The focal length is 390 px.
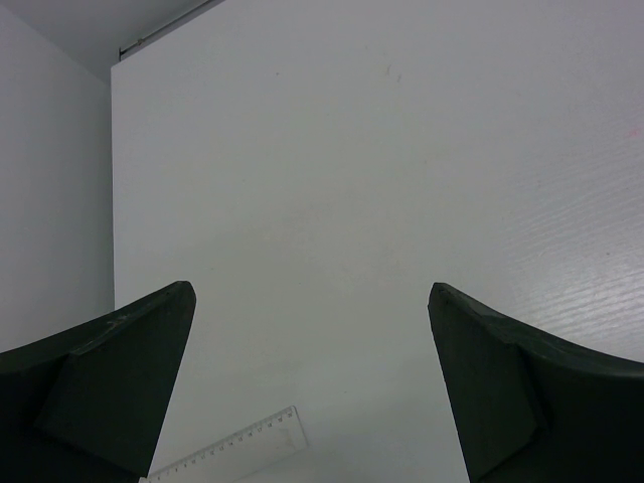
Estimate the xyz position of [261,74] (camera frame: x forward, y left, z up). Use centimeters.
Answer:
(43.5, 7.1, 19.1)

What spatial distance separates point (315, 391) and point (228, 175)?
0.765 feet

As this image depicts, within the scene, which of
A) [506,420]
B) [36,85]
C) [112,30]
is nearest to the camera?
[506,420]

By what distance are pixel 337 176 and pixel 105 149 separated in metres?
0.431

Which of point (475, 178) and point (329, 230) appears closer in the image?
point (475, 178)

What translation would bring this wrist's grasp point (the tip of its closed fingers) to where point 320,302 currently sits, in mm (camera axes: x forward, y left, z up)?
(185, -2, -31)

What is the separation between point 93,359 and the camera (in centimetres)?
8.6

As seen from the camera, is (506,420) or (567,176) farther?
(567,176)

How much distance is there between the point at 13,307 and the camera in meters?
0.421

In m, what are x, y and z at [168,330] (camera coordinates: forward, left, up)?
(0.127, 0.051, -0.027)

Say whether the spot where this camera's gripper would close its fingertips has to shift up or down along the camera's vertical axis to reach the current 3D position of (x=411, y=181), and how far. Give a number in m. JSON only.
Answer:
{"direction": "up", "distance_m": 0.072}

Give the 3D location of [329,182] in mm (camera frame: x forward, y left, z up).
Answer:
(364, -5, 59)

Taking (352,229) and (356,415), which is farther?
(352,229)

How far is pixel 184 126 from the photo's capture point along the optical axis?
1.497 feet

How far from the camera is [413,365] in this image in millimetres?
293

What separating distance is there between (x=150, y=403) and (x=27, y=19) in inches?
25.64

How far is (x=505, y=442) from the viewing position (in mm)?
87

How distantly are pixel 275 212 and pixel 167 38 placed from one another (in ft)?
1.048

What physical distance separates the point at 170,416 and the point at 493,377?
13.50 inches

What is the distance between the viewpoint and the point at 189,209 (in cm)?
41.8

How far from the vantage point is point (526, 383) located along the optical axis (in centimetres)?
7.8

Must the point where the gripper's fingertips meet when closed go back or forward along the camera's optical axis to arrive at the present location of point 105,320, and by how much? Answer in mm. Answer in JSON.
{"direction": "back", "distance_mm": 47}

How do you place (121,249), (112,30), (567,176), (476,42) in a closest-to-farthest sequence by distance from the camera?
(567,176)
(476,42)
(121,249)
(112,30)

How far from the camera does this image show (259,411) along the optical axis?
32.8 cm

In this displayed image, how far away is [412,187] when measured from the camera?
33.3 cm

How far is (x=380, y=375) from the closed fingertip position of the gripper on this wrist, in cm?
17.8

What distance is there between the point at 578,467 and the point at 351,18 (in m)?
0.442
